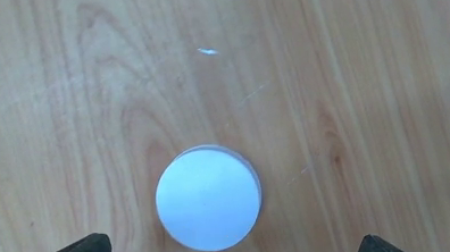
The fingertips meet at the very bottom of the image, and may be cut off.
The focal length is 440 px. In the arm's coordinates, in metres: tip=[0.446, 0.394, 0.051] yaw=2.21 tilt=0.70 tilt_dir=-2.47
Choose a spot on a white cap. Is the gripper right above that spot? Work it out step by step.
White cap: at (208, 198)
Going straight down, the gripper lands at: (236, 233)
Gap right in the picture ~ -0.011 m
Gap up in the picture ~ 0.014 m
Picture right, in the arm's axes = (cos(yaw), sin(yaw)) = (cos(2.21), sin(2.21)) = (-0.597, 0.803)
Picture up, in the arm's axes = (-sin(yaw), cos(yaw)) = (-0.803, -0.597)
Move = gap right * picture right + gap up * picture up = -0.011 * (-0.597, 0.803) + 0.014 * (-0.803, -0.597) = (-0.005, -0.017) m
Goal = tip + move = (0.446, 0.394) + (-0.005, -0.017) = (0.441, 0.377) m
Length of the move = sqrt((-0.005)**2 + (-0.017)**2) = 0.018 m
Lined up (within 0.02 m)? 0.018 < 0.02, so yes
